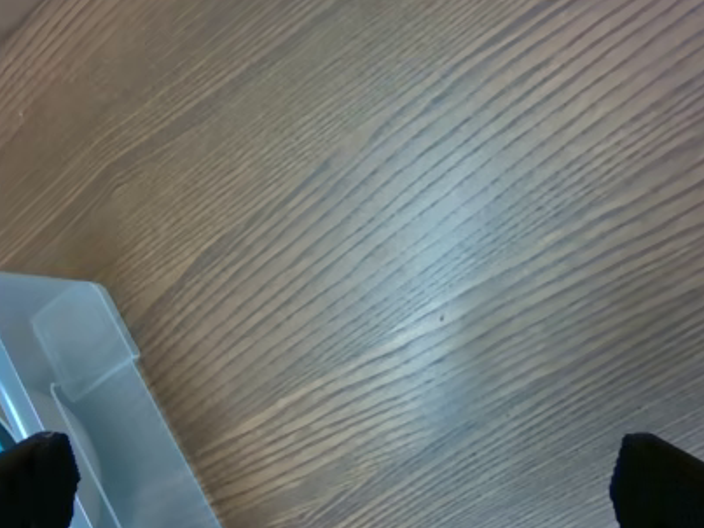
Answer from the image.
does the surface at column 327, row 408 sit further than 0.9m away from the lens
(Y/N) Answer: N.
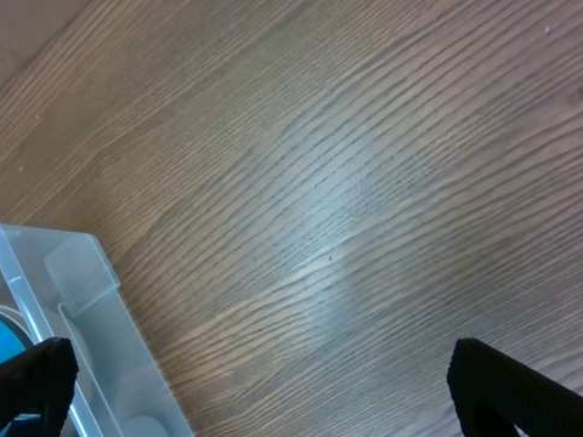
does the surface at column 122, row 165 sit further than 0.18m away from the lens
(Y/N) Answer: Y.
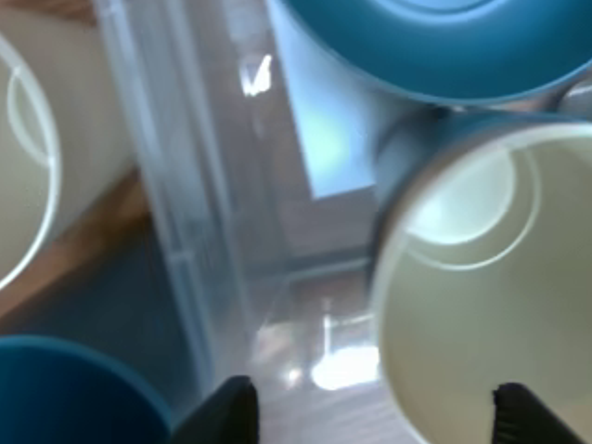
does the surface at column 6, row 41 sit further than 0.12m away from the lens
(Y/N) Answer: Y.
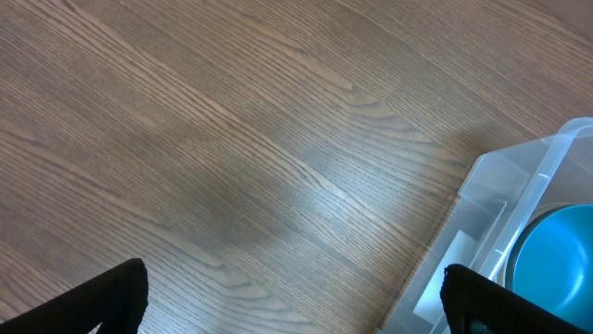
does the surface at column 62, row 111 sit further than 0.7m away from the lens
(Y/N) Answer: N.
